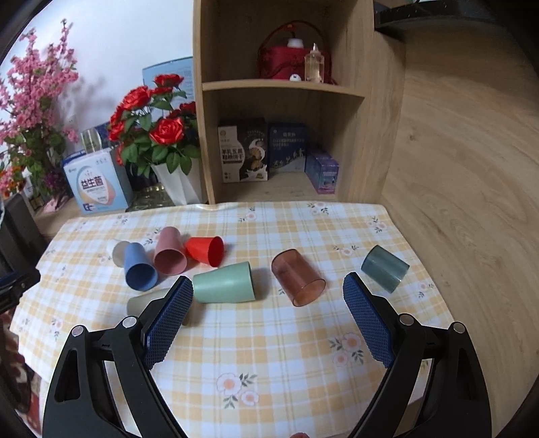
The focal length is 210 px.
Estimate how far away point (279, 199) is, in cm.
70.1
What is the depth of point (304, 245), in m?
0.492
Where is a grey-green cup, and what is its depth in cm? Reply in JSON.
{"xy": [380, 265], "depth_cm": 37.1}
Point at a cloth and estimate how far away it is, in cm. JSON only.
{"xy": [264, 367], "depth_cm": 27.2}
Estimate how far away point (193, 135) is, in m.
0.481
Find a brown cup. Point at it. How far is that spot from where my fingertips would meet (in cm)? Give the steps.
Where the fingertips would meet: at (267, 281), depth ≈ 12.9 cm
Brown cup: at (298, 279), depth ≈ 34.0 cm
Forward = object depth − fingertip depth = 34.0 − 12.9 = 21.1 cm
Right of the fingertips ≈ 5.4 cm
Down from the fingertips ≈ 5.6 cm
Total distance = √(forward² + right² + down²) = √(21.1² + 5.4² + 5.6²) = 22.5 cm
